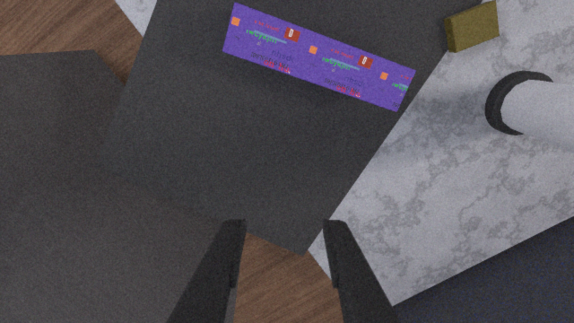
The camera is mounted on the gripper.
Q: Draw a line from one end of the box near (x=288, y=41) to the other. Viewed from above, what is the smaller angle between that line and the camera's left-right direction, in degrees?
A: 19 deg
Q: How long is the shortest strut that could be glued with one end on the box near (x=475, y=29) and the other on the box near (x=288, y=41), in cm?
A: 9 cm
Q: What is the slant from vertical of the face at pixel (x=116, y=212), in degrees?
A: 0 deg
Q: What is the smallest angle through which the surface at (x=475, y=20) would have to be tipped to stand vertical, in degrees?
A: 90 deg
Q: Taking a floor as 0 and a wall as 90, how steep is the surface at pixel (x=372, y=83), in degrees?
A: 0 deg
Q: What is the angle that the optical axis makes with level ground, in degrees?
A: 68 deg
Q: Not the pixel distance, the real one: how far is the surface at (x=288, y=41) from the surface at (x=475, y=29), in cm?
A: 26 cm
